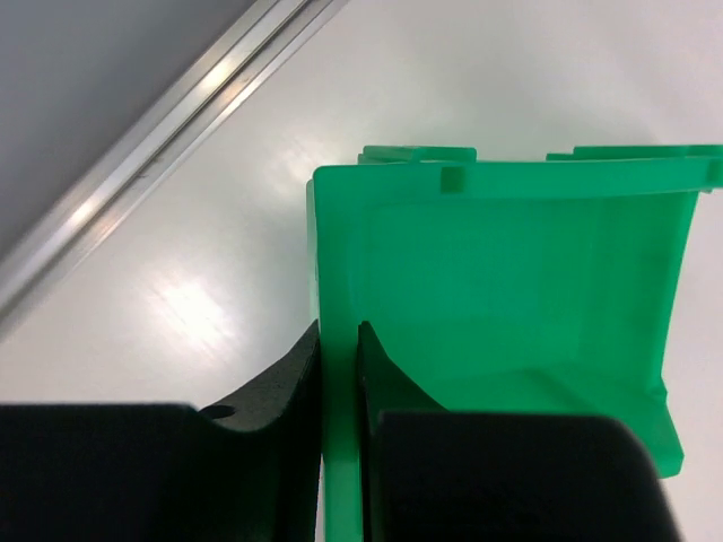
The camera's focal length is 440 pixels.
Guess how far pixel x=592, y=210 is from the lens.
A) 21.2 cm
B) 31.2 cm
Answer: A)
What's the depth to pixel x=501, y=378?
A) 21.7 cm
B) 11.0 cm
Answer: A)
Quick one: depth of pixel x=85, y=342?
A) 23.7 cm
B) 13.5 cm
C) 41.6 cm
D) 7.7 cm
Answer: A)
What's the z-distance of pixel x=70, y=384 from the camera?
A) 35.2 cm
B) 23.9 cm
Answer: B)
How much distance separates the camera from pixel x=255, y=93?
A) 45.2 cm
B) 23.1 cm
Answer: B)
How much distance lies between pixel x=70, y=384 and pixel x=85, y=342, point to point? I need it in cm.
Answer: 2.5 cm
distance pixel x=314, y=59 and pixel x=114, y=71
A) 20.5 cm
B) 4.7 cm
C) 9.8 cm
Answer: C)
